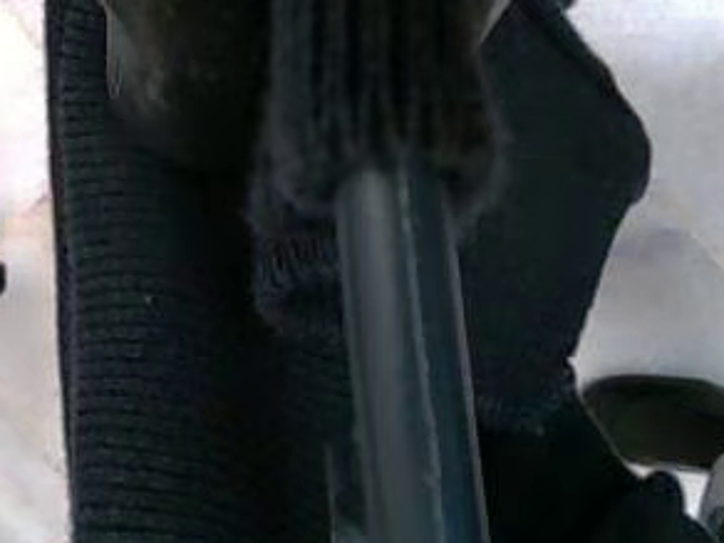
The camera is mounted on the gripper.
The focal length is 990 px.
Prompt: Find the real distance, not the image one, between the surface at (172, 335) and the surface at (660, 442).
Options: 72cm | 46cm
Response: 72cm

Prompt: Find the real distance, not the image one, between the surface at (194, 380) and the surface at (150, 281). (Unit: centimetres) Roughly is fine.
Response: 1cm.

Prompt: Find the real distance, not the image one, between the surface at (370, 484) and the surface at (3, 43).
Options: 333cm | 89cm | 172cm
Response: 89cm

Prompt: Depth of the surface at (3, 43) from the viewer?
Options: 85cm | 49cm | 28cm | 16cm
Response: 85cm

Prompt: If I'm looking through this camera, how far away is the surface at (660, 442)?
Options: 75cm | 155cm | 318cm
Response: 75cm

Prompt: Quick one: the surface at (370, 484) or the surface at (194, 380), which is farther out from the camera?
Options: the surface at (370, 484) | the surface at (194, 380)
Response: the surface at (194, 380)

Prompt: So how far away from us is the surface at (172, 335) in this picture?
Options: 8cm | 3cm | 13cm | 5cm
Response: 8cm

